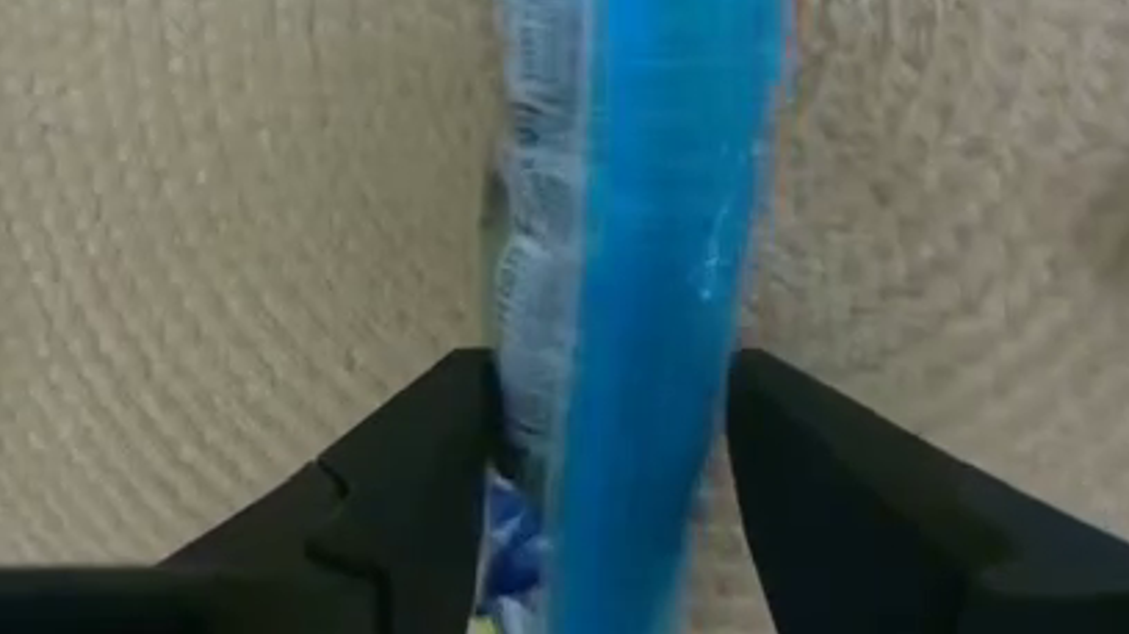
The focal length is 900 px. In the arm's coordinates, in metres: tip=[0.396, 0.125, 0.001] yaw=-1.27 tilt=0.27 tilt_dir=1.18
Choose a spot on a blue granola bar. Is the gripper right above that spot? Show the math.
Blue granola bar: pixel (673, 197)
Spot straight below the gripper: (611, 382)
Error right in the image ≈ 0.008 m
Error up in the image ≈ 0.025 m
Image right, in the arm's axes = (cos(yaw), sin(yaw)) = (cos(-1.27), sin(-1.27)) = (0.296, -0.955)
Image up, in the arm's axes = (-sin(yaw), cos(yaw)) = (0.955, 0.296)
Move = error right × image right + error up × image up = 0.008 × (0.296, -0.955) + 0.025 × (0.955, 0.296) = (0.026, 0.000) m
New position = tip + move = (0.396, 0.125) + (0.026, 0.000) = (0.422, 0.125) m
Distance to move = √(0.026² + 0.000²) = 0.026 m
Lined up (within 0.02 m)? 0.026 ≥ 0.02, so no
